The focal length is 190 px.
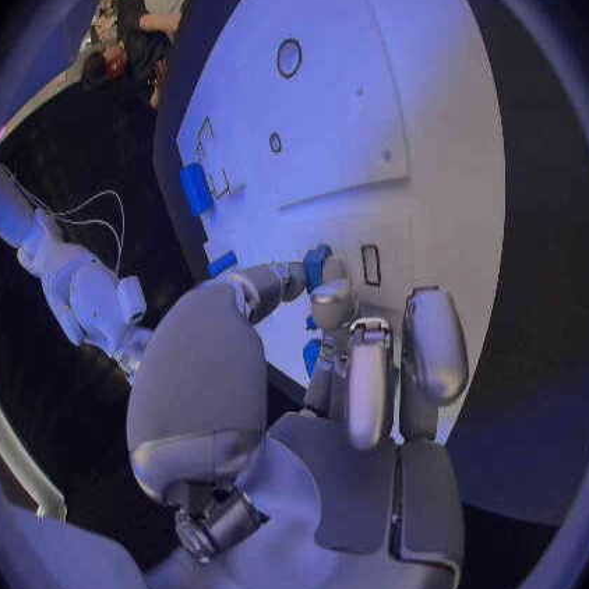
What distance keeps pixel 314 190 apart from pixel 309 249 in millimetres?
40

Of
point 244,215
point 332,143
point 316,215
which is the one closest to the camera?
point 332,143

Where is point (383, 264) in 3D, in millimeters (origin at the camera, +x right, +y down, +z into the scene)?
(56, -16, 111)

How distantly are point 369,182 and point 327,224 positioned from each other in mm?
41

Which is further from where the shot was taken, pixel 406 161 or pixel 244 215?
pixel 244 215

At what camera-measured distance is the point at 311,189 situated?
12.4cm

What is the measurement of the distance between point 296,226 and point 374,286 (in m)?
0.074

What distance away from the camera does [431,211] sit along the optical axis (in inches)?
3.21

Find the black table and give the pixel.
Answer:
[543, 250]

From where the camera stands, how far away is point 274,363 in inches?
13.82

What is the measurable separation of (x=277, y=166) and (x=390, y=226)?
0.093 meters

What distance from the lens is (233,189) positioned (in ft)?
0.578

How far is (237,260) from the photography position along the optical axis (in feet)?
0.826

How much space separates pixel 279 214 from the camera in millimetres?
163

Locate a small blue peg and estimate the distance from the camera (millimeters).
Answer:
[314,264], 128 millimeters

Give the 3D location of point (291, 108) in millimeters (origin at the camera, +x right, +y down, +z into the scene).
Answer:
(-2, -102, 105)

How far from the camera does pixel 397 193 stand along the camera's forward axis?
9.2cm

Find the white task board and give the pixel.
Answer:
(418,126)

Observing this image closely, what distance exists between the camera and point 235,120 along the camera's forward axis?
0.476 ft

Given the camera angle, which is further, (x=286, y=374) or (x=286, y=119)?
(x=286, y=374)
